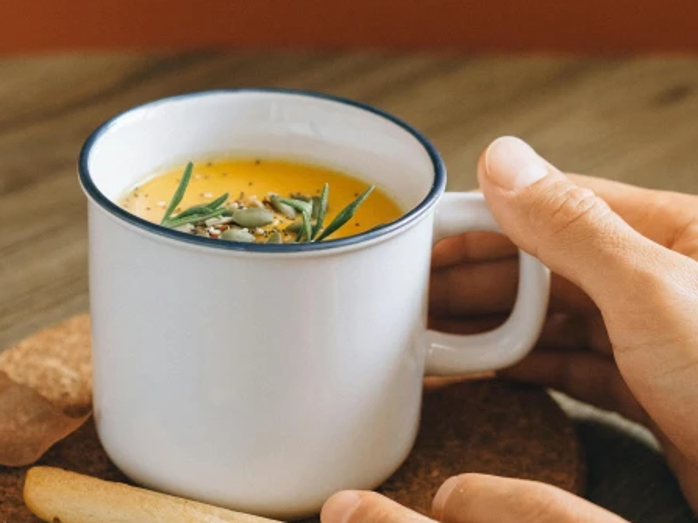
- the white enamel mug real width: 100 millimetres
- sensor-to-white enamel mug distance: 506 millimetres
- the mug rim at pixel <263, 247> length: 83 millimetres
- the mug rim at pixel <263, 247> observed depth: 497 millimetres
